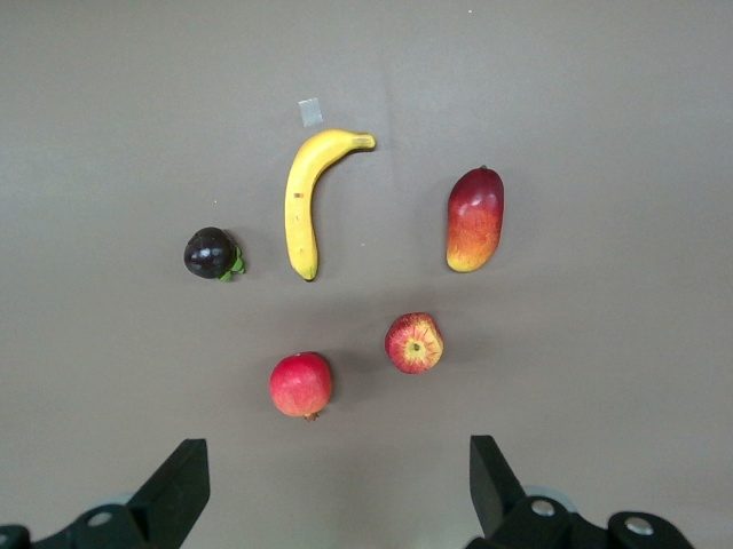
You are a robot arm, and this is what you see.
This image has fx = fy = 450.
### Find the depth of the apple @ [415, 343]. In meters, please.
The apple @ [415, 343] sits about 0.520 meters away.

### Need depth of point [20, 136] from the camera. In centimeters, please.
Point [20, 136] sits about 55.6 centimeters away.

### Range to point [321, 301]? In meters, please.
0.577 meters, roughly.

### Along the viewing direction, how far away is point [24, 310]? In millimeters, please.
The camera is 601 millimeters from point [24, 310].

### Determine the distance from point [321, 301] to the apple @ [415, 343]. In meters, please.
I'd say 0.138 meters.

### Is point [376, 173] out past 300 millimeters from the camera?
Yep

